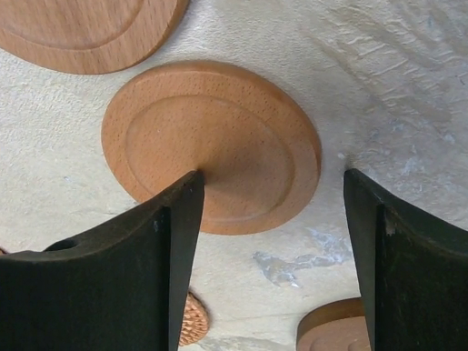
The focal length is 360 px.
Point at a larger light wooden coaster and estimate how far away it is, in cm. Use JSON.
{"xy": [210, 116], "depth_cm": 13.5}
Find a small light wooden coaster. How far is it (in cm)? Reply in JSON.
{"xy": [335, 327], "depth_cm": 21.4}
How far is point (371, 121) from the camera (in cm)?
13.3
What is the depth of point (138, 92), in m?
0.132
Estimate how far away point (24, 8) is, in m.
0.119
